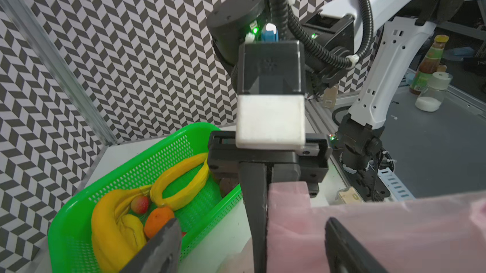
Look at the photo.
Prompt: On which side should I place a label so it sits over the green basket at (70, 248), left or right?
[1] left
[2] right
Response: [1] left

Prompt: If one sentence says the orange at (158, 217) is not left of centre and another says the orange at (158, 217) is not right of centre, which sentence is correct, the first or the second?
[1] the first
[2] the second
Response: [2] the second

